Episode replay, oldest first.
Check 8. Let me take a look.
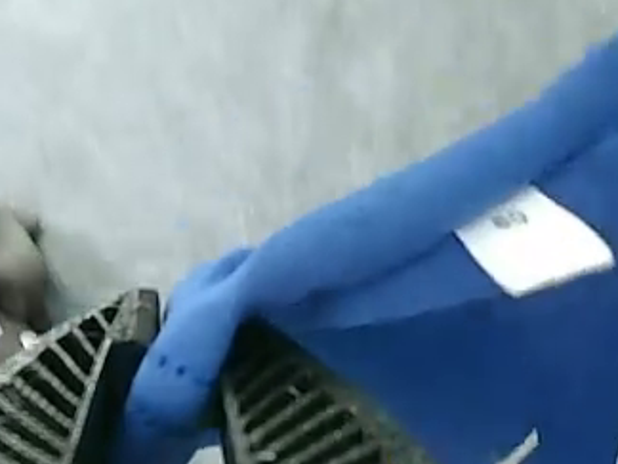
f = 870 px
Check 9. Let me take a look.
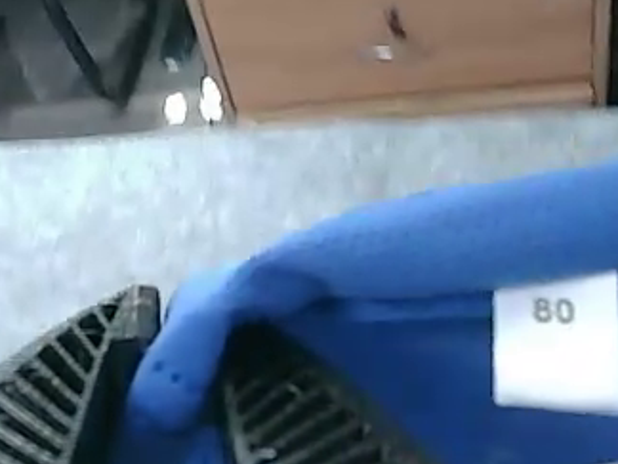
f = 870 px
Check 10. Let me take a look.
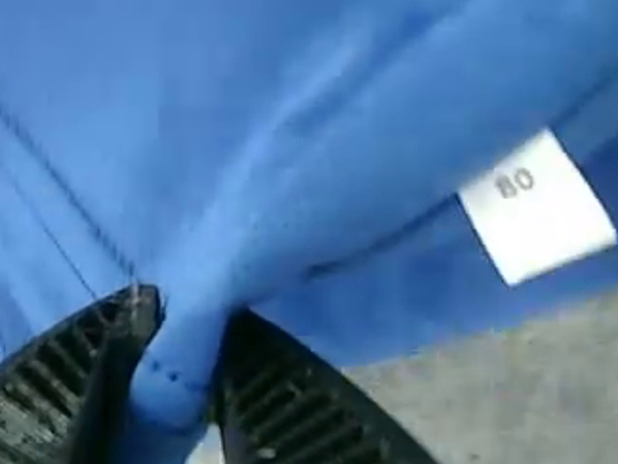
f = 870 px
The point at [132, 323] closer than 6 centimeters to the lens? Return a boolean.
false
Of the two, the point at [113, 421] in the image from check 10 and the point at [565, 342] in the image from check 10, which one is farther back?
The point at [565, 342] in the image from check 10, it's more distant.
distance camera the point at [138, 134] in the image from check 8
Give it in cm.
42.8 centimeters, roughly.
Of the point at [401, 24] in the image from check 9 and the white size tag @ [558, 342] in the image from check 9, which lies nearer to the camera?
Looks like the white size tag @ [558, 342] in the image from check 9.
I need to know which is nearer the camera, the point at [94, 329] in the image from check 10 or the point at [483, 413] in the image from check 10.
It looks like the point at [94, 329] in the image from check 10 is nearer.
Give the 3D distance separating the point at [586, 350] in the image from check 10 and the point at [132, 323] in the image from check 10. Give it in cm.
About 9.7 centimeters, straight-line.
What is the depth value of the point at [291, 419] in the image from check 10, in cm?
Roughly 10.1 centimeters from the viewpoint.
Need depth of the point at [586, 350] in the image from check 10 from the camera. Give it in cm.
Its depth is about 17.8 centimeters.
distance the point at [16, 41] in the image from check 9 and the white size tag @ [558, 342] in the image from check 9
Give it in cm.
Looks like 191.2 centimeters.
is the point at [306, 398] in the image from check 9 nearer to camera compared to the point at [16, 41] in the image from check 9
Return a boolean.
true
